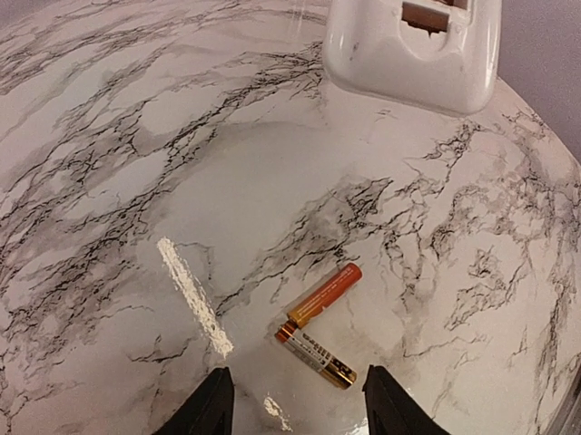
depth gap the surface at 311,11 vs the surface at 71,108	5 inches
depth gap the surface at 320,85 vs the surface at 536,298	2 inches
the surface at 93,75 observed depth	8 inches
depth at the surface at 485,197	8 inches
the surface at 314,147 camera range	8 inches
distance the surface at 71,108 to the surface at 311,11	11 inches
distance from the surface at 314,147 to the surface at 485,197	5 inches
